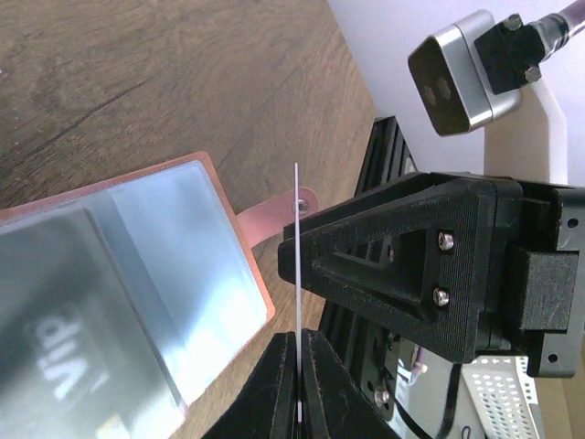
The spot at pixel (35, 143) sits 0.131 m from the camera.
The direct distance between the spot at pixel (94, 387) and the spot at pixel (272, 350) works out to 0.081 m.
Checking the spot at pixel (272, 350) against the spot at pixel (475, 18), the farther from the camera turns out to be the spot at pixel (475, 18).
The distance between the lens and the spot at pixel (506, 364) is 0.531 m.
The spot at pixel (101, 156) is at a depth of 0.151 m.
Relative to the camera, the spot at pixel (94, 387) sits at a depth of 0.120 m.
Relative to the camera, the spot at pixel (534, 337) sits at a depth of 0.119 m.
